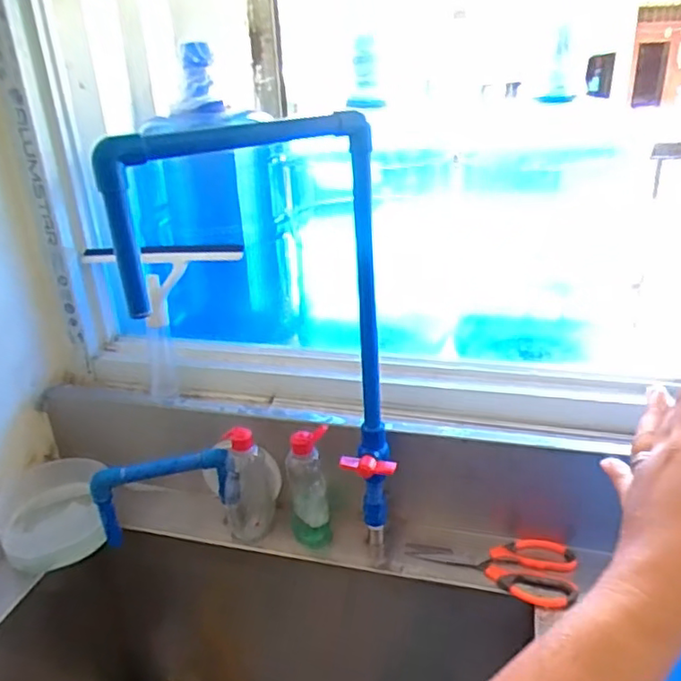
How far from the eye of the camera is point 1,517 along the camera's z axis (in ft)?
2.54

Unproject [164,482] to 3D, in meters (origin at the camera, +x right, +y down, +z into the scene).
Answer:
(-0.255, 0.205, 0.882)

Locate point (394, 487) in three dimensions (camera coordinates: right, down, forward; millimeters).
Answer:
(73, 199, 822)

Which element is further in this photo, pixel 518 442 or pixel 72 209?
pixel 72 209

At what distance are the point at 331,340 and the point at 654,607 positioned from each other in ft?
2.82

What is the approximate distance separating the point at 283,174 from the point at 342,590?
0.75 m

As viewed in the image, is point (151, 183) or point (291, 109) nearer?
point (151, 183)

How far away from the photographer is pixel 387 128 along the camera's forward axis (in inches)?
35.48

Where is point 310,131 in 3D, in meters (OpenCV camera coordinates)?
(-0.028, -0.194, 0.564)

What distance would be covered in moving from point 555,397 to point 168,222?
688mm

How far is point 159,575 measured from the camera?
36.47 inches

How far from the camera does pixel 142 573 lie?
90.1 cm

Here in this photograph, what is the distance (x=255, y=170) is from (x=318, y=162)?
17.2 cm

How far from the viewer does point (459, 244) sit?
97.1 cm

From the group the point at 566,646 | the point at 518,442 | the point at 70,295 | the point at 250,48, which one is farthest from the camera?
the point at 250,48

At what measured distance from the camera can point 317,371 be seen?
0.92 meters

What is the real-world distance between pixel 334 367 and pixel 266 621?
0.49m

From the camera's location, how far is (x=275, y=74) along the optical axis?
1.16 metres

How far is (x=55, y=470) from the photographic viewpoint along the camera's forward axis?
0.85 metres

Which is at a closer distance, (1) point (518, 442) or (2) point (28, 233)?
(1) point (518, 442)

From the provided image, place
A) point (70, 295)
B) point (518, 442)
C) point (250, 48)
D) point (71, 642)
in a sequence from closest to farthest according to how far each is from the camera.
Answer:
1. point (518, 442)
2. point (71, 642)
3. point (70, 295)
4. point (250, 48)

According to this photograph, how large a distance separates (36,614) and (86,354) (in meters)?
0.38

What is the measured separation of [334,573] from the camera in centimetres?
112.4
